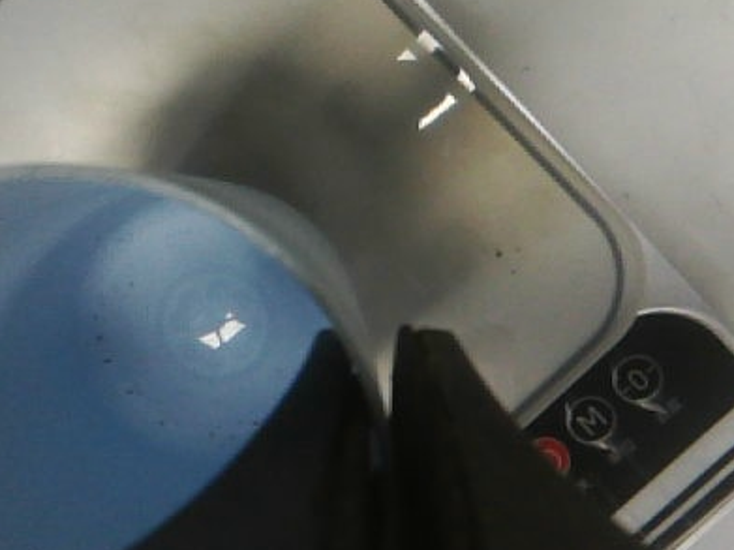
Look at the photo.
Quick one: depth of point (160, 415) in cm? 19.0 cm
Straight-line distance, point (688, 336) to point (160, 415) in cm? 11.9 cm
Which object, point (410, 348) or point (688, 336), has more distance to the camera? Point (688, 336)
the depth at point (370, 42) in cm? 18.5 cm
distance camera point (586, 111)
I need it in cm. 22.3 cm
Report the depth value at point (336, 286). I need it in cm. 17.9 cm
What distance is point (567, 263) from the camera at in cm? 19.5 cm
